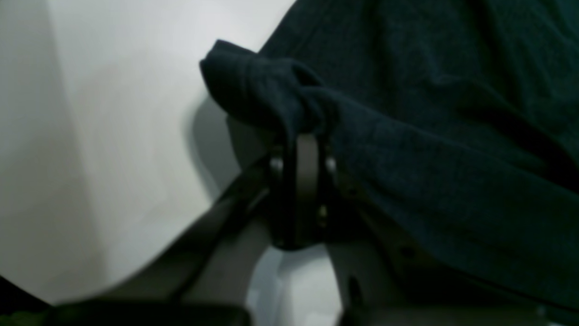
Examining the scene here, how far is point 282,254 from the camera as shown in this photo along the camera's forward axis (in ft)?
0.463

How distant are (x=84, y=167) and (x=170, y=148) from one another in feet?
0.159

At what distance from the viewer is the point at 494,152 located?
14.2 cm

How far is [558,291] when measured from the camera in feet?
0.441

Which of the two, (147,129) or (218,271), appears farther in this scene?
(147,129)

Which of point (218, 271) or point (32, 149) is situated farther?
point (32, 149)

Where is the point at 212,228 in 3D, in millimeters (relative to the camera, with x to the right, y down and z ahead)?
(-20, 17, 67)

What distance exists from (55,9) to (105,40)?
0.039 meters

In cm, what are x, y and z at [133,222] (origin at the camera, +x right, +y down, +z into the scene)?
(-8.5, 3.3, 14.2)

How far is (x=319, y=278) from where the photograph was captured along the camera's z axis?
0.140 meters

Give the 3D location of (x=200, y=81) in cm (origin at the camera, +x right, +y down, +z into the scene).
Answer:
(-5.2, -4.8, 15.4)

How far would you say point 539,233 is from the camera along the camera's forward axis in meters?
0.135

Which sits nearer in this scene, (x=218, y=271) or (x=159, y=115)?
(x=218, y=271)

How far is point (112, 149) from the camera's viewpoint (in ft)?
0.484

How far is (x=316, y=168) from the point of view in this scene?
10.1cm

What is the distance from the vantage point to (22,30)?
0.157 meters

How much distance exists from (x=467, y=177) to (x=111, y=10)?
9.03 inches

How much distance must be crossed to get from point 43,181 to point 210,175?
0.092m

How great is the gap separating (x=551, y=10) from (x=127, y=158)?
27.5 cm

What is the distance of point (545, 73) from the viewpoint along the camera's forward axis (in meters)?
0.149

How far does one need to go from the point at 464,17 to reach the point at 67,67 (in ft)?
0.781
